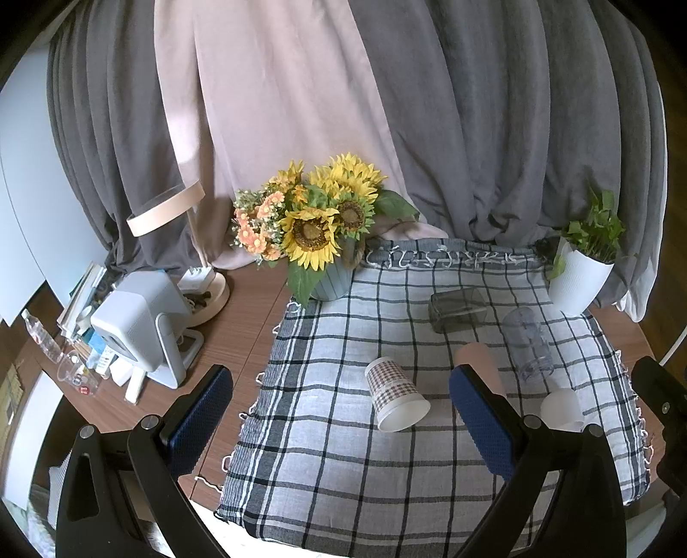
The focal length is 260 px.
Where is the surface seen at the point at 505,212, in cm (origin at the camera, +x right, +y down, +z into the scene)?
(36.7, -17.4, 48.5)

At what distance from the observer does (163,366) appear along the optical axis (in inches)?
15.72

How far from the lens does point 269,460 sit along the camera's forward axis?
0.311 m

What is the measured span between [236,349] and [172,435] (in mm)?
455

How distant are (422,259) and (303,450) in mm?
476

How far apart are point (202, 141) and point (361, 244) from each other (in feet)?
1.507

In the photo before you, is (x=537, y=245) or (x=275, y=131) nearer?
(x=275, y=131)

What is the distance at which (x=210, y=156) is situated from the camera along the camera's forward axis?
547mm

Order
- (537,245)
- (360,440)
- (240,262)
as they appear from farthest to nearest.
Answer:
(240,262) → (537,245) → (360,440)

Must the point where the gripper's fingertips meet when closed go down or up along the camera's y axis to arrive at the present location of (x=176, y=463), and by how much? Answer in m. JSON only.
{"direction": "down", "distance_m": 0.019}

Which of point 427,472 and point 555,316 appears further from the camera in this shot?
point 555,316

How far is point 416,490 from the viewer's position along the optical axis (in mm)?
256

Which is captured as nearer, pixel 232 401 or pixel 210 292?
pixel 232 401

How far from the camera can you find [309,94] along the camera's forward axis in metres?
0.413

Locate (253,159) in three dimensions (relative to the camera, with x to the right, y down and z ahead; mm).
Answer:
(-181, -277, 482)

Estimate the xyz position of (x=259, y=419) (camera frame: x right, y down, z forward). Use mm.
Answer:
(-126, 201, 365)

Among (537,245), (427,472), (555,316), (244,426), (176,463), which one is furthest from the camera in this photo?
(537,245)

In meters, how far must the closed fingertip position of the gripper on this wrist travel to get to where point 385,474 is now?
0.263

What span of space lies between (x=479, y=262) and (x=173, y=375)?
2.286ft

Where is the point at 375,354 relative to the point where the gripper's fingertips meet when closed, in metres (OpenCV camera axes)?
(0.061, 0.073, 0.304)

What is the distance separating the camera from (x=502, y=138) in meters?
0.400

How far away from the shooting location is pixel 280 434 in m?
0.343

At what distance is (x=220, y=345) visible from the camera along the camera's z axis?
49.5 cm

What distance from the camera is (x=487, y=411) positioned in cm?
7.2

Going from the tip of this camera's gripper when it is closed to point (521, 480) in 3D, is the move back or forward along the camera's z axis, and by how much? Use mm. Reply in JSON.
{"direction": "back", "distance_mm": 90}

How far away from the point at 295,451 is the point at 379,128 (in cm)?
62.0

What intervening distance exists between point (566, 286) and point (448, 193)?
12.84 inches
